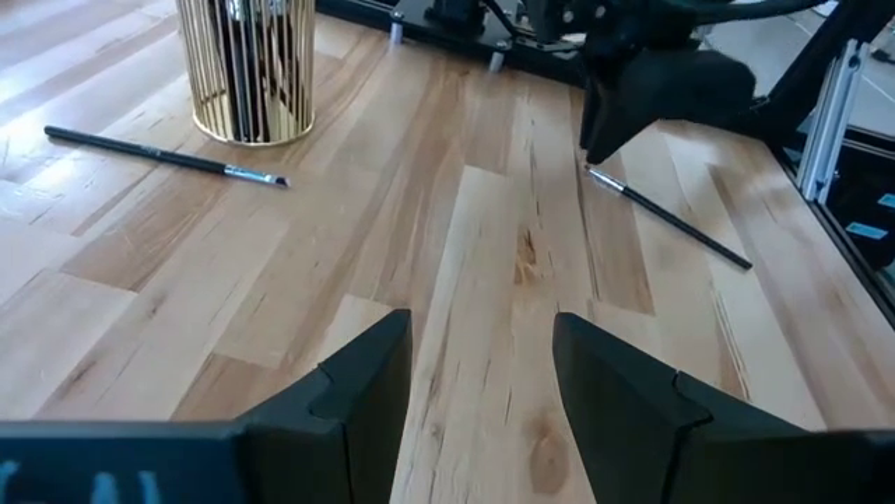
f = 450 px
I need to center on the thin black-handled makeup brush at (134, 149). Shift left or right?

left

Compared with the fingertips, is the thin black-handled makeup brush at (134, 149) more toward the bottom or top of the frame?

top

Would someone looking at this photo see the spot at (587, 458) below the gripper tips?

yes

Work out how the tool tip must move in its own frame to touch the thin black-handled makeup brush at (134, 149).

left 20.0 centimeters, up 2.4 centimeters and forward 17.8 centimeters

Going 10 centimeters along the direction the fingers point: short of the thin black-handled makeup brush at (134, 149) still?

yes

